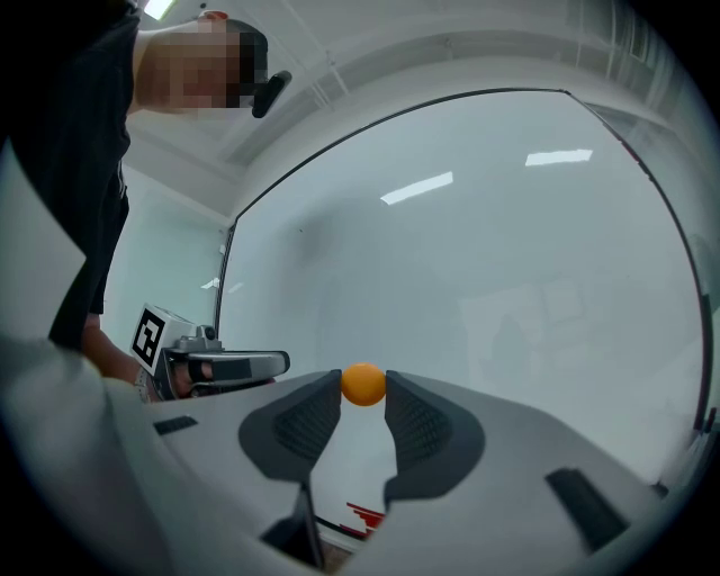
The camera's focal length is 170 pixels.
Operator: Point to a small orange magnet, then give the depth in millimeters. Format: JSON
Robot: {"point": [362, 384], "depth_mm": 98}
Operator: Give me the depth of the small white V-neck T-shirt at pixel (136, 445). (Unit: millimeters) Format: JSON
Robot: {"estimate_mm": null}
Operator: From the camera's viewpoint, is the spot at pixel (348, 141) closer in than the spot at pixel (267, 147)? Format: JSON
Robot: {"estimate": true}
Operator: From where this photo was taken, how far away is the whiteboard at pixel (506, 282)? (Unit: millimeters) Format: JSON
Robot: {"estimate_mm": 163}
